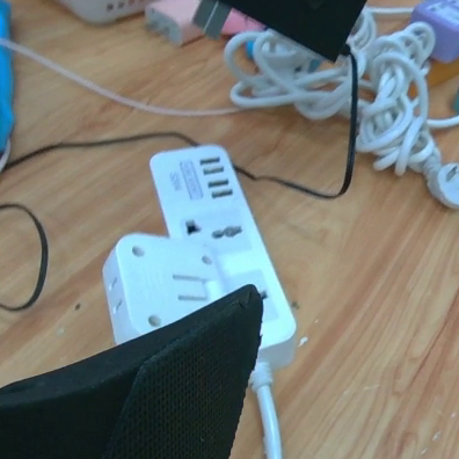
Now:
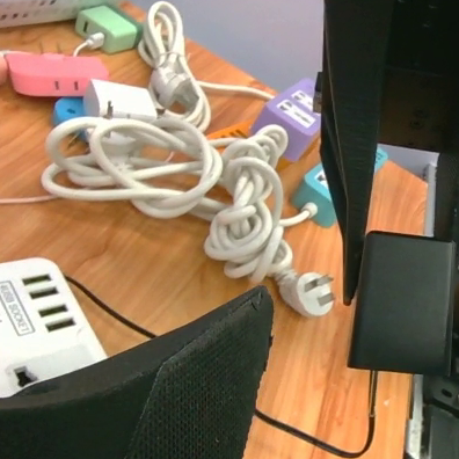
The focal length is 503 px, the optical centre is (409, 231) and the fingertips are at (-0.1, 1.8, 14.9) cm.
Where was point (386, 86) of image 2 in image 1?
out of view
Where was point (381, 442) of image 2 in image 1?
out of view
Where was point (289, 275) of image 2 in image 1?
[434, 168]
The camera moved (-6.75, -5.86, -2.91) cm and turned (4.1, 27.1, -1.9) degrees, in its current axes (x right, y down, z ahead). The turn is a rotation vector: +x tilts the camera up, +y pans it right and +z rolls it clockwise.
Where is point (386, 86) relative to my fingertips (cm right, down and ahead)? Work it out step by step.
In image 1: out of view, so can't triangulate
Depth ≈ 19.3 cm
Right of the camera = (x - centre x) × depth / focal length = (386 - 409) × 19.3 / 503 = -0.9 cm
Down from the camera = (y - centre y) × depth / focal length = (86 - 231) × 19.3 / 503 = -5.6 cm
From the fingertips = (right, down, depth) - fingertips = (-0.9, -5.6, 19.3) - (-0.1, 1.8, 14.9) = (-0.8, -7.4, 4.4) cm
Between the fingers? no
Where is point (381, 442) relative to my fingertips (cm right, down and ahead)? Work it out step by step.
In image 1: out of view, so can't triangulate
Depth ≈ 35.7 cm
Right of the camera = (x - centre x) × depth / focal length = (381 - 409) × 35.7 / 503 = -2.0 cm
Down from the camera = (y - centre y) × depth / focal length = (442 - 231) × 35.7 / 503 = 15.0 cm
From the fingertips = (right, down, depth) - fingertips = (-2.0, 15.0, 35.7) - (-0.1, 1.8, 14.9) = (-1.9, 13.2, 20.8) cm
Between the fingers? no
